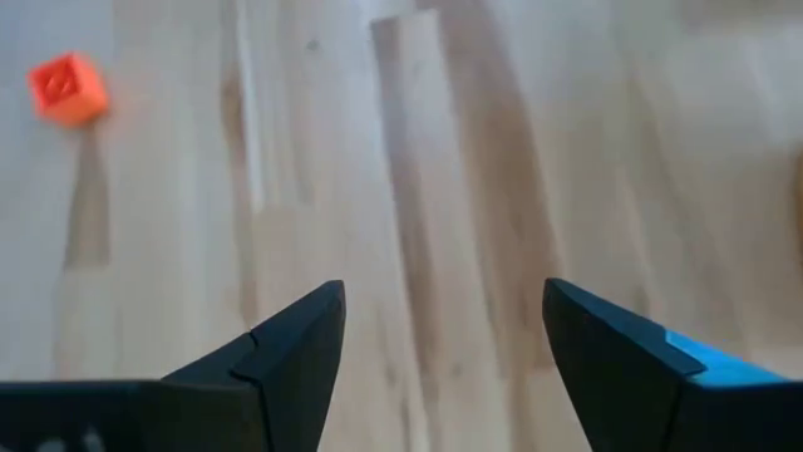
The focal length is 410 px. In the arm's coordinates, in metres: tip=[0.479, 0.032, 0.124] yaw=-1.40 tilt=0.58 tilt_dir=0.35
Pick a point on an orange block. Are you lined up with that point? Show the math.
Orange block: pixel (70, 99)
Where the gripper would land: (451, 305)
Gap right in the picture ≈ -0.232 m
Gap up in the picture ≈ 0.122 m
Picture right, in the arm's axes = (cos(yaw), sin(yaw)) = (cos(-1.40), sin(-1.40)) = (0.170, -0.985)
Picture up, in the arm's axes = (-sin(yaw), cos(yaw)) = (0.985, 0.170)
Move = gap right · picture right + gap up · picture up = -0.232 · (0.170, -0.985) + 0.122 · (0.985, 0.170) = (0.081, 0.249) m
Goal = tip + move = (0.479, 0.032) + (0.081, 0.249) = (0.560, 0.281) m
Distance to move = √(0.081² + 0.249²) = 0.262 m
Lined up (within 0.02 m)? 0.262 ≥ 0.02, so no
